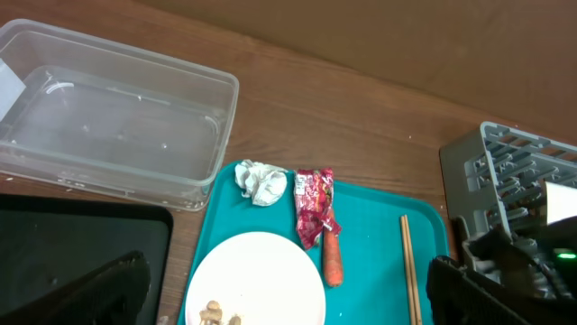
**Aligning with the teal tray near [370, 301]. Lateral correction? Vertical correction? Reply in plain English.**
Aiming the tool tip at the teal tray near [370, 301] without moving forward requires 12.4 centimetres right and 31.2 centimetres down.

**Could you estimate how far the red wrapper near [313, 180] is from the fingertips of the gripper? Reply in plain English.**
Distance from the fingertips to the red wrapper near [313, 180]: 38.4 centimetres.

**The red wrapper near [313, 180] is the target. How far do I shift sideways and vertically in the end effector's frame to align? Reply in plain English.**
The sideways and vertical offset from the gripper's axis to the red wrapper near [313, 180] is 3.9 centimetres right and 16.2 centimetres down.

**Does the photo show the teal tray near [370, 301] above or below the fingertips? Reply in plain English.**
The teal tray near [370, 301] appears below the fingertips in the photo.

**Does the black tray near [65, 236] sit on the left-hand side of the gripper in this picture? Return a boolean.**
True

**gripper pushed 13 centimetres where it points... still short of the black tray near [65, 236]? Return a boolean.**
True

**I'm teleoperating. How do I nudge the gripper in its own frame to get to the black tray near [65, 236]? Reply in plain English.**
Measured from the fingertips in the tool frame, the black tray near [65, 236] lies 29.6 centimetres left, 18.3 centimetres down and 23.0 centimetres forward.

